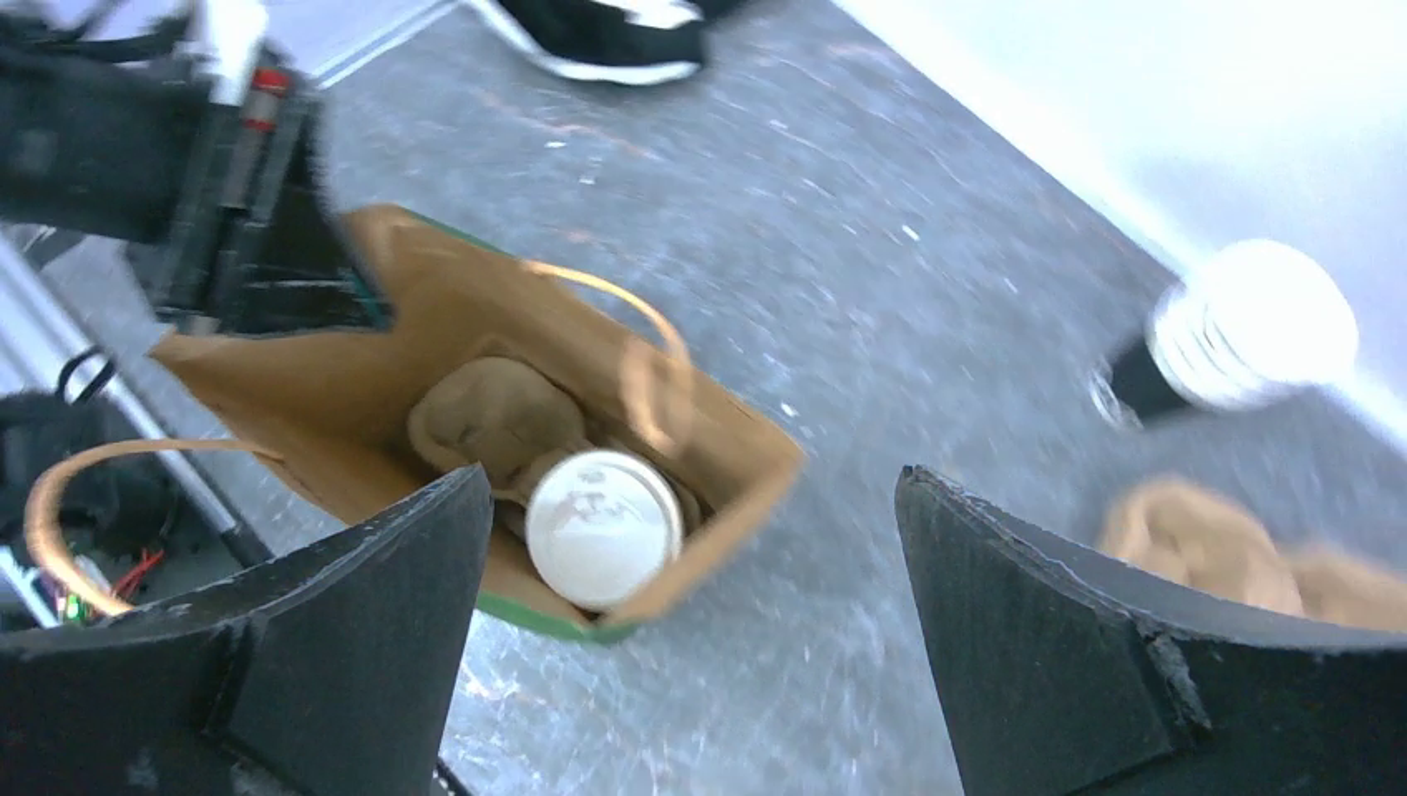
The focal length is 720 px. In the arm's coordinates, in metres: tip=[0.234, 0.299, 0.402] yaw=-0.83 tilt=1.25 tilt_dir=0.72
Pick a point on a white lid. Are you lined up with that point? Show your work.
White lid: pixel (603, 504)
Where the gripper would land, going straight down: (665, 616)
Error right in the image ≈ -0.037 m
Error up in the image ≈ 0.050 m
Image right, in the arm's axes = (cos(yaw), sin(yaw)) = (cos(-0.83), sin(-0.83)) = (0.675, -0.738)
Image up, in the arm's axes = (-sin(yaw), cos(yaw)) = (0.738, 0.675)
Move = error right · image right + error up · image up = -0.037 · (0.675, -0.738) + 0.050 · (0.738, 0.675) = (0.012, 0.061) m
Goal = tip + move = (0.234, 0.299) + (0.012, 0.061) = (0.246, 0.360) m
Length of the move = √(0.012² + 0.061²) = 0.062 m
Lined up (within 0.02 m)? 0.062 ≥ 0.02, so no
